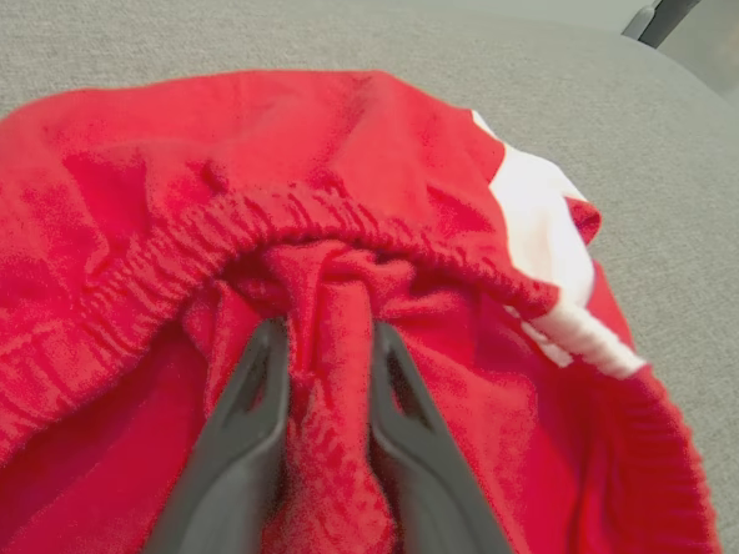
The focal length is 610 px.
Roughly how far is the spot at pixel (x=677, y=381) from the spot at pixel (x=463, y=34) in the actual scene (inches)? Answer in a sentence.
Answer:
Taking depth into account, the spot at pixel (x=677, y=381) and the spot at pixel (x=463, y=34) are 10.0 inches apart.
Which has more distance from the camera: the spot at pixel (x=463, y=34) or the spot at pixel (x=423, y=290)? Answer in a sentence.
Answer:
Between the spot at pixel (x=423, y=290) and the spot at pixel (x=463, y=34), the more distant from the lens is the spot at pixel (x=463, y=34).
Give me the range from the camera to the spot at pixel (x=472, y=276). In inches, please. Answer in a sentence.
Answer:
In camera coordinates, the spot at pixel (x=472, y=276) has a depth of 4.4 inches.
Along the viewing direction, how far away is the spot at pixel (x=542, y=50) (inches)? Answer in a sentence.
Answer:
The estimated depth of the spot at pixel (x=542, y=50) from the camera is 16.8 inches.
